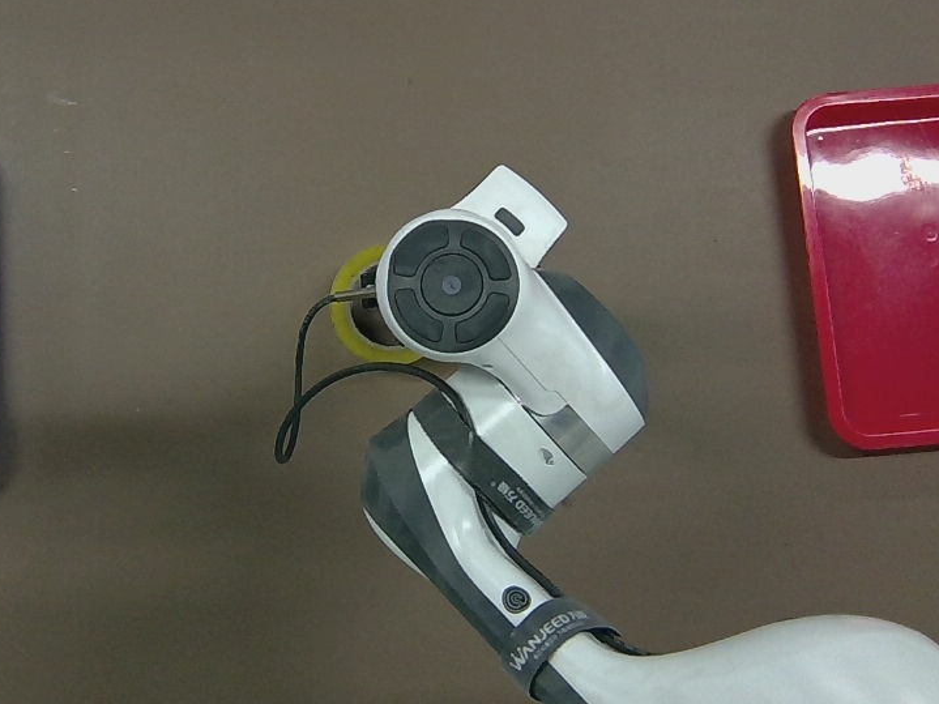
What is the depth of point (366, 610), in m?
0.82
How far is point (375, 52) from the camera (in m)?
0.88
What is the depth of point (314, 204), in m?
0.87
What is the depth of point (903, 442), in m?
0.81
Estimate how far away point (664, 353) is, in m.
0.85
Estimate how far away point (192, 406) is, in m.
0.85
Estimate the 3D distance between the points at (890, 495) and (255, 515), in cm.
59.3
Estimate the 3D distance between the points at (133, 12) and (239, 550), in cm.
53.1
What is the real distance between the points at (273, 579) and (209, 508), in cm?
8.8
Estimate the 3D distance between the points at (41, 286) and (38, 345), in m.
0.06
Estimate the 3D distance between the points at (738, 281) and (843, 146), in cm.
16.8
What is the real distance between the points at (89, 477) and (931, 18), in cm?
92.9
